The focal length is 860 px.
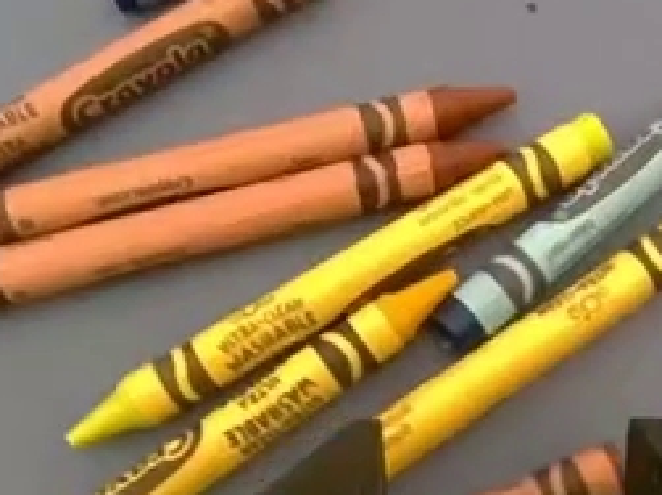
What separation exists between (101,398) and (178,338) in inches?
0.56

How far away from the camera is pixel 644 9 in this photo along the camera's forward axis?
0.460 feet

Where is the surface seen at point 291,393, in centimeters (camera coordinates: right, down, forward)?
(-0.5, 2.1, 12.3)

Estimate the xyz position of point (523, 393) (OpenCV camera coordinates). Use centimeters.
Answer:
(2.9, 2.2, 12.6)

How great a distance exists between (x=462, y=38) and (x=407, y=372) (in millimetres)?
56

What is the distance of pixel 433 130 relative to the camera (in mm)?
134

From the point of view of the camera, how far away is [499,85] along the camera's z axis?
13.9 cm

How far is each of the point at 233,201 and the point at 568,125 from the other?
5.3 centimetres

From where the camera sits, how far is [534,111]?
13.7 cm

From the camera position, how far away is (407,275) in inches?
5.09

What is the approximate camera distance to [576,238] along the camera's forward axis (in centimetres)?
12.8

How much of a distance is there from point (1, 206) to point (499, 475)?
3.31 inches

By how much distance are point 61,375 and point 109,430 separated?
1.3cm

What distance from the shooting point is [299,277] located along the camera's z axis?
5.07 inches

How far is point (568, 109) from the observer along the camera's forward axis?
137 millimetres

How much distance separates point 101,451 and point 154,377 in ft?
0.049

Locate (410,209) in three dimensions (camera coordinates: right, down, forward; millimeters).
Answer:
(13, -6, 134)

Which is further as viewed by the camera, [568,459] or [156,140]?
[156,140]

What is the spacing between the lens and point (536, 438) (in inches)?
4.89
